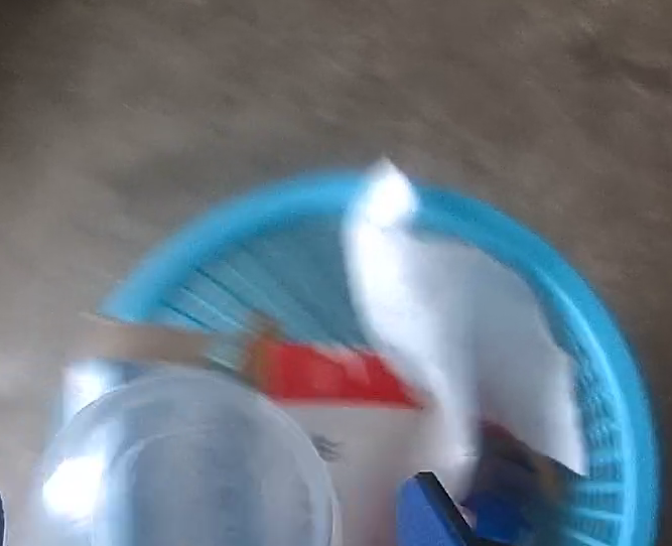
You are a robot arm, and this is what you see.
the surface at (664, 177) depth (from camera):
44 centimeters
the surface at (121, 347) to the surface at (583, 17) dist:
49 centimeters
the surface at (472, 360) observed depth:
25 centimeters
